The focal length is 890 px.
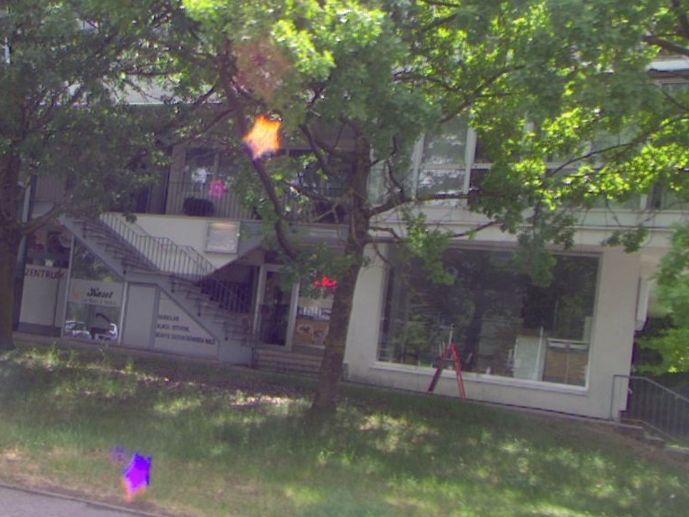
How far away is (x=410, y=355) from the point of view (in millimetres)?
25097

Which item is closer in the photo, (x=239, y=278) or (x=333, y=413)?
(x=333, y=413)

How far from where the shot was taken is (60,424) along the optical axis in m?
9.84

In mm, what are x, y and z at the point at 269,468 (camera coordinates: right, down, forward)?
(-768, 2065, 8997)

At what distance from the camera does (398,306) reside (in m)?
24.8

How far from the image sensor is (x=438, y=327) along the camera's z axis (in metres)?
26.8

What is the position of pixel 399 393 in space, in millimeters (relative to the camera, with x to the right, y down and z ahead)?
(979, 2461, 17065)

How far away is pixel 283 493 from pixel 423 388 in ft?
42.7

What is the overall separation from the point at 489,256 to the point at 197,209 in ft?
26.9

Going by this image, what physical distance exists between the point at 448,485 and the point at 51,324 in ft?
65.5

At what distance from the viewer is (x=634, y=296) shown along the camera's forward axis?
19831 mm

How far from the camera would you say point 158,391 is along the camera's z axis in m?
14.1

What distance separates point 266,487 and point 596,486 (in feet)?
17.0

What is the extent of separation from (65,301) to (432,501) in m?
20.5

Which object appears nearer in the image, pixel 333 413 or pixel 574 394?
pixel 333 413

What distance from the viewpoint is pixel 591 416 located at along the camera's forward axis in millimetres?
19729

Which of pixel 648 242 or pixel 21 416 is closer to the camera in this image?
pixel 21 416

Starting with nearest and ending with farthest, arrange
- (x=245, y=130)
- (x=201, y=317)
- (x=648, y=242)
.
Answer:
(x=245, y=130), (x=648, y=242), (x=201, y=317)

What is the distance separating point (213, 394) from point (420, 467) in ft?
15.3

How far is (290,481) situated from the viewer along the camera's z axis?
845 cm

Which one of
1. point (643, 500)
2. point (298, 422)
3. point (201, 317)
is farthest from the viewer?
point (201, 317)

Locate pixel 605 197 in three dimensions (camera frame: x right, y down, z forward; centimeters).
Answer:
(438, -98, 1674)

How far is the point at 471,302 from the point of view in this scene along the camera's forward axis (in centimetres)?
3225
